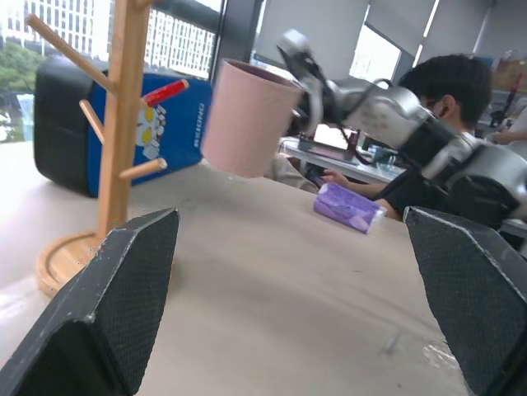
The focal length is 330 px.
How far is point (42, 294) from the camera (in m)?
0.255
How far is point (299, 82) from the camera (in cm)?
38.3
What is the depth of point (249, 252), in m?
0.435
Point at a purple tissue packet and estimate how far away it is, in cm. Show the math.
Location: (342, 205)
Edges: (318, 193), (374, 220)
Size in the image = √((374 − 318)² + (220 − 193)²) = 62 px
Physical size ≈ 12.4 cm
Distance from the camera = focal length × physical size / size in the image = 330 × 12.4 / 62 = 66.0 cm
